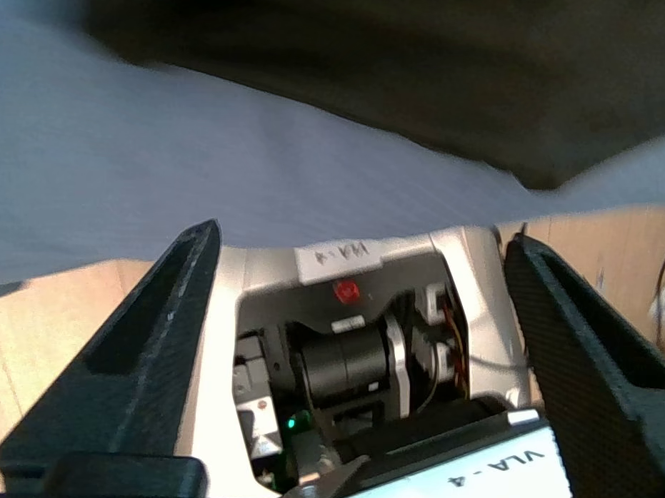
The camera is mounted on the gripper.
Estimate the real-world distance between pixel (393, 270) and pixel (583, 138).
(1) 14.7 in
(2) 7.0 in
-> 1
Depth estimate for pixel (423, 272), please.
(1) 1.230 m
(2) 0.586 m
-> 2
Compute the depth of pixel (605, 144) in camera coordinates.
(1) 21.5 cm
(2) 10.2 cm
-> 1
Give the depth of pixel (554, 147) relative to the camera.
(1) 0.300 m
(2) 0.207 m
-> 2
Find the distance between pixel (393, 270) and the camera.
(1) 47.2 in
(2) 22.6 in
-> 2
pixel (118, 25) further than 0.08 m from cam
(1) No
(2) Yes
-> 2
